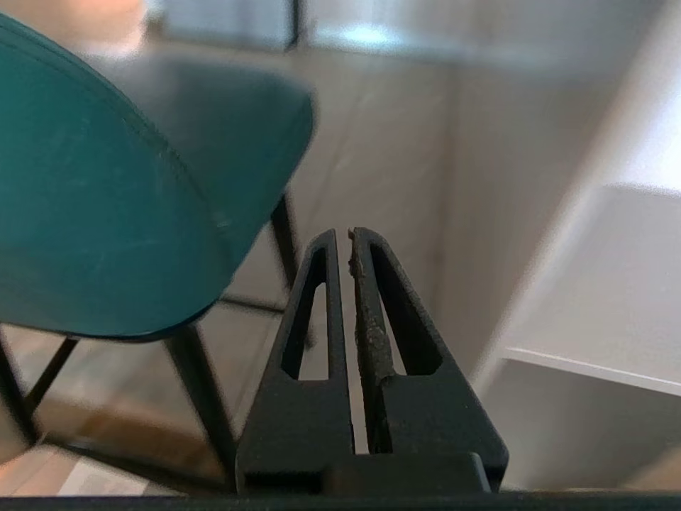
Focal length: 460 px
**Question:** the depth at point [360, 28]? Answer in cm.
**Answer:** Roughly 203.8 centimeters.

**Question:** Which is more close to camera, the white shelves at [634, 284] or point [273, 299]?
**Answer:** The white shelves at [634, 284].

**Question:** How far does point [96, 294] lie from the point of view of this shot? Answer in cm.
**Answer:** Roughly 29.6 centimeters.

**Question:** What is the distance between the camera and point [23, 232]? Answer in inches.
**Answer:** Roughly 9.2 inches.

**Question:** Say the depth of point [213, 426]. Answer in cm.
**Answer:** Roughly 54.6 centimeters.

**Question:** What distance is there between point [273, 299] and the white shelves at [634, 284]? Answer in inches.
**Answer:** Roughly 28.4 inches.

